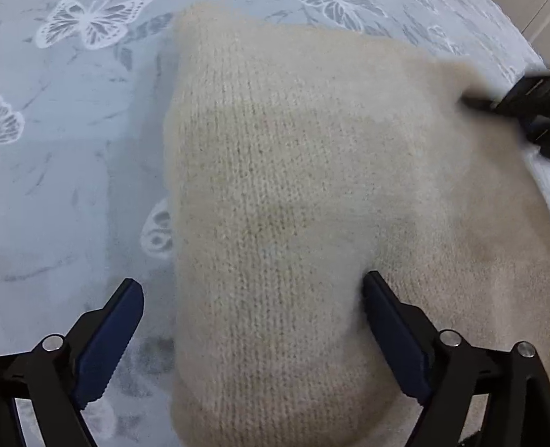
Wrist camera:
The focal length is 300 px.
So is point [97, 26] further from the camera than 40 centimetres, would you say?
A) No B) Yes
A

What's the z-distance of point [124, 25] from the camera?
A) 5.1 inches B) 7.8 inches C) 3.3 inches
B

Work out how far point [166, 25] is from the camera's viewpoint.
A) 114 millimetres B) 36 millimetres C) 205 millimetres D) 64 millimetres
C

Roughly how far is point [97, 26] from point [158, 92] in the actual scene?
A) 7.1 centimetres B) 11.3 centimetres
B

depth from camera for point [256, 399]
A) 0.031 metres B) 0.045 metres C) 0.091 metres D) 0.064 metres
C

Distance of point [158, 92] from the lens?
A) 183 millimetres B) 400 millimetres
A

